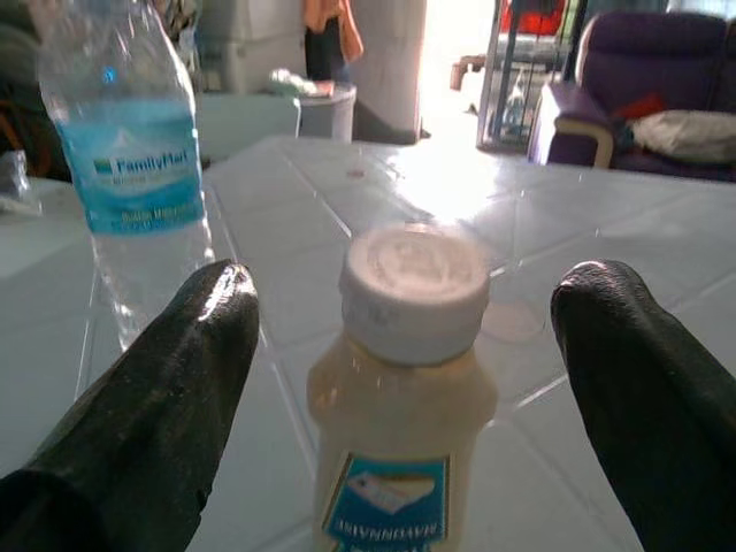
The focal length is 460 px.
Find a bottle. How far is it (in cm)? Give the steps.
Pixel: (116, 86)
Edges: (74, 181), (197, 142)
Size in the image = √((197 − 74)² + (181 − 142)²) = 129 px
Physical size ≈ 5.5 cm
Distance from the camera = focal length × physical size / size in the image = 460 × 5.5 / 129 = 19.6 cm
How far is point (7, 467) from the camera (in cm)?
22.0
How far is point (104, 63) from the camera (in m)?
0.19
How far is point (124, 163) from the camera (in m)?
0.20
